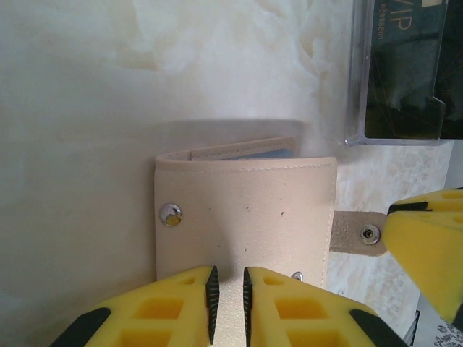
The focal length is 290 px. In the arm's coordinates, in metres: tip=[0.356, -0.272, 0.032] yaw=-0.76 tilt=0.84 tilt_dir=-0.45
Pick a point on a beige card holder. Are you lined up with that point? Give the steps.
Beige card holder: pixel (239, 206)
Going straight down, the gripper lands at: (228, 279)
Error right in the picture ≈ 0.005 m
Error up in the picture ≈ 0.024 m
Picture right, in the arm's axes = (cos(yaw), sin(yaw)) = (cos(-0.76), sin(-0.76)) = (0.725, -0.689)
Picture up, in the arm's axes = (-sin(yaw), cos(yaw)) = (0.689, 0.725)
Move = error right × picture right + error up × picture up = 0.005 × (0.725, -0.689) + 0.024 × (0.689, 0.725) = (0.020, 0.014) m
New position = tip + move = (0.356, -0.272) + (0.020, 0.014) = (0.376, -0.258) m
Distance to move = √(0.020² + 0.014²) = 0.024 m
Lined up (within 0.02 m)? 0.024 ≥ 0.02, so no
